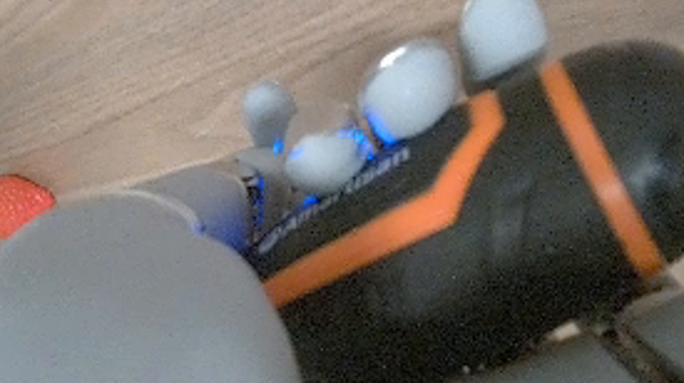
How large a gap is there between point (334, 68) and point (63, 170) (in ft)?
0.713

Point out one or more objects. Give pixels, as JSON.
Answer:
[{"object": "black-and-orange screwdriver", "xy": [506, 220]}]

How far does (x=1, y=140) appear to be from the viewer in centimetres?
37.0

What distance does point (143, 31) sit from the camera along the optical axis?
28.4cm

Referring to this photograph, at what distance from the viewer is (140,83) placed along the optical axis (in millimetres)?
304

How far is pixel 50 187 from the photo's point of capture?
383 millimetres

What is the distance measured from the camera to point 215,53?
278 millimetres

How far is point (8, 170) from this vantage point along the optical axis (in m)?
0.387

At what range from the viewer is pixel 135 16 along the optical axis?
0.281m

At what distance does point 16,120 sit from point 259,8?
203mm

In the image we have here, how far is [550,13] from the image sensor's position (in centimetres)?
22.3

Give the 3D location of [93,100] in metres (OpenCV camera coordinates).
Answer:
(-0.148, -0.049, 0.323)

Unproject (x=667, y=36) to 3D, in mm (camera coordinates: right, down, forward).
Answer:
(118, -51, 215)
